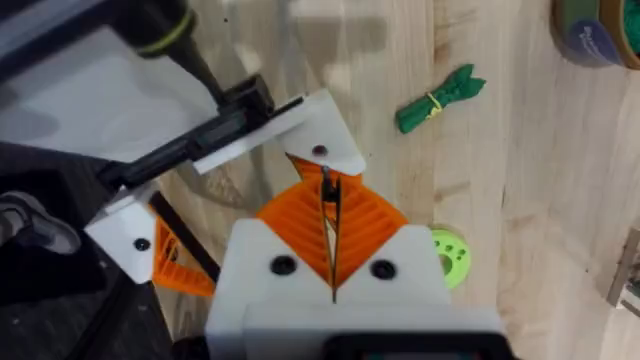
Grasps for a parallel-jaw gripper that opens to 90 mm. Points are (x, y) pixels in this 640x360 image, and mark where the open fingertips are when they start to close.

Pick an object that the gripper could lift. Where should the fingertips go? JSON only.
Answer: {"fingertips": [[426, 82], [440, 115]]}

